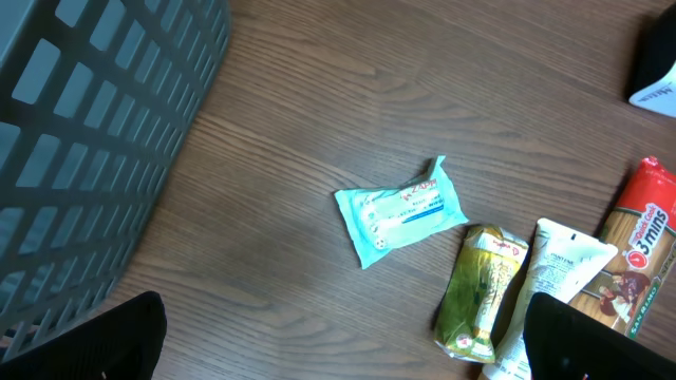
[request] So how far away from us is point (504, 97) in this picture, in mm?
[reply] roughly 401 mm
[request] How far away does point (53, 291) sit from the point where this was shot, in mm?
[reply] roughly 220 mm
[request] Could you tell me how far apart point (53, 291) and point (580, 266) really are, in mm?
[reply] roughly 454 mm
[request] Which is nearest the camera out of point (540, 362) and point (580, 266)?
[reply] point (540, 362)
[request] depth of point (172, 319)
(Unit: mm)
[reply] roughly 354 mm
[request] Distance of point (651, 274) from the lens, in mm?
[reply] roughly 361 mm
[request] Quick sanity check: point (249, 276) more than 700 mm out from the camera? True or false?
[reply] false
